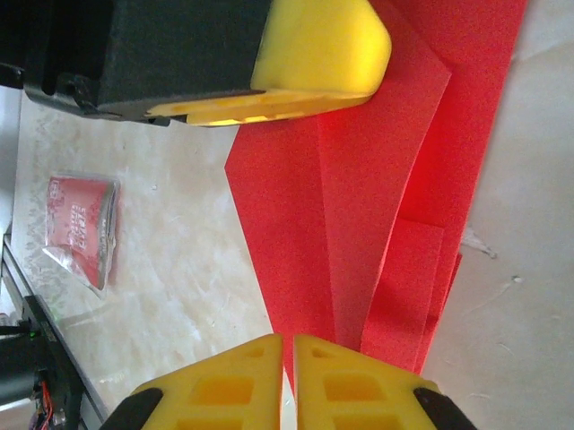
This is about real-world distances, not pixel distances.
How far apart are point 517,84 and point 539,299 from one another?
0.053 metres

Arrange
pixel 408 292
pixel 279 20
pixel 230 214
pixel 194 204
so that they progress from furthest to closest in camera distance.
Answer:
1. pixel 194 204
2. pixel 230 214
3. pixel 408 292
4. pixel 279 20

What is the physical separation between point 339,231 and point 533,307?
55 millimetres

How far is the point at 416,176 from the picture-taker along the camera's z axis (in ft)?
0.334

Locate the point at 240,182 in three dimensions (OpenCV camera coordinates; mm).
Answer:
(-20, -16, 151)

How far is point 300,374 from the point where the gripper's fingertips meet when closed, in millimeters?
25

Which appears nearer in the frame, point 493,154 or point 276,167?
point 493,154

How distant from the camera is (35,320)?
38.7cm

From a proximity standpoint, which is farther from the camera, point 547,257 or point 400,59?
point 400,59

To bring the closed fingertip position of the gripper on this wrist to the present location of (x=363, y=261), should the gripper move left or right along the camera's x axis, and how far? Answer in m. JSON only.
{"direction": "right", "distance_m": 0.023}

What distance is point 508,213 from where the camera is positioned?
88mm

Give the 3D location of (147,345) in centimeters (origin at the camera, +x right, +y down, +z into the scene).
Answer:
(-8.8, 8.0, 22.1)

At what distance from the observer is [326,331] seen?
118mm

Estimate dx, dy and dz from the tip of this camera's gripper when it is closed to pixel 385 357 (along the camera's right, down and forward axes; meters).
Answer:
(0.029, 0.007, 0.013)

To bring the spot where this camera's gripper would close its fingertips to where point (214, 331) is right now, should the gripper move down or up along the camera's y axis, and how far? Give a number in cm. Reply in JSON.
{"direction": "down", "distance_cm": 2.0}

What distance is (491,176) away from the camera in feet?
0.297

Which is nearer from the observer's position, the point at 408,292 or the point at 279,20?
the point at 279,20

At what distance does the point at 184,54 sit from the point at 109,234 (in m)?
0.213

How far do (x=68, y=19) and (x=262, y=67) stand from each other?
51 millimetres

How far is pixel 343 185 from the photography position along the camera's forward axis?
0.380 ft

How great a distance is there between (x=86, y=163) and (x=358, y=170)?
0.278 metres

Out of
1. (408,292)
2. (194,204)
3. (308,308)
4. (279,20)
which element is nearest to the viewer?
(279,20)

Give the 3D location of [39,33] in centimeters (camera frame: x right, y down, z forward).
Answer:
(-5.7, -4.3, 8.1)

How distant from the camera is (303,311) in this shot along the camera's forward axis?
12.6 cm

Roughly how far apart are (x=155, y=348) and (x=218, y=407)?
176 mm

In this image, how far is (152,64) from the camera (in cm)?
7.4

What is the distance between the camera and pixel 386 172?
106 millimetres
